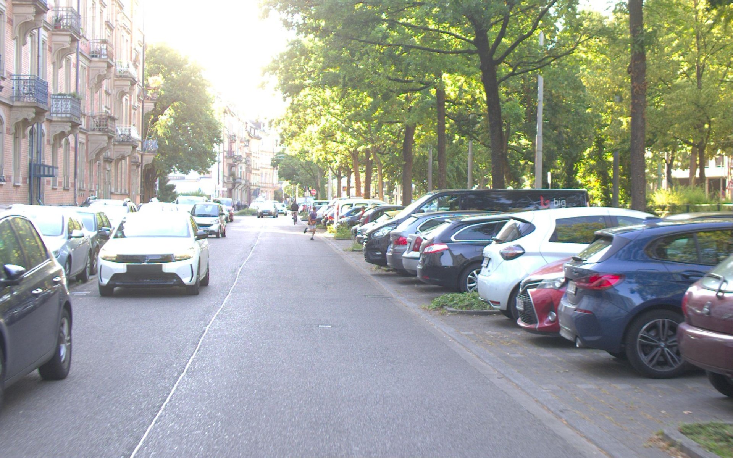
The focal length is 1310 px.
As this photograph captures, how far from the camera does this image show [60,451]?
8.05 metres

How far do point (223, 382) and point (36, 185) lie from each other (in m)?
39.5

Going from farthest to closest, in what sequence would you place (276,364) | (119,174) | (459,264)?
(119,174), (459,264), (276,364)

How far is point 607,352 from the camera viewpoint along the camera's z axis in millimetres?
11932

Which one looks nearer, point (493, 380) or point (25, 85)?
point (493, 380)

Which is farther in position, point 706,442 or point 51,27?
point 51,27

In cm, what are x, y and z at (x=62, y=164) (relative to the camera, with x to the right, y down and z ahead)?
(-1258, -248, 5461)

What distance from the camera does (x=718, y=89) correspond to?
149ft

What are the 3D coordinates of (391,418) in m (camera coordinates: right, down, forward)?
(0.21, 1.44, 9.73)

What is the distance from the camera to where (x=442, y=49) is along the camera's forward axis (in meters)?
37.4

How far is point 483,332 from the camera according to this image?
55.0 ft

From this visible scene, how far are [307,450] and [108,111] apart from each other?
61.9 metres

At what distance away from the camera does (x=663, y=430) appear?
9332mm

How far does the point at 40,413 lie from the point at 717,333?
16.7 ft

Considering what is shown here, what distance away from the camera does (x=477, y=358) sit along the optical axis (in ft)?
46.0

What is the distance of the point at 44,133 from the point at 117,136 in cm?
1416

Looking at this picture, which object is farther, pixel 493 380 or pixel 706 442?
pixel 493 380

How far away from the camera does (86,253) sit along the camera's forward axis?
80.2ft

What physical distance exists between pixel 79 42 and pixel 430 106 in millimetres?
15003

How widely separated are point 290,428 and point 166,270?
13.1 m

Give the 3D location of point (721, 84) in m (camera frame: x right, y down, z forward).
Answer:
(12.39, -4.82, 45.31)

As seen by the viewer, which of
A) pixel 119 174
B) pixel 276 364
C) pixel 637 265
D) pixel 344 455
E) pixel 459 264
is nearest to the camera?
pixel 344 455

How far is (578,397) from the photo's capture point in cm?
1100
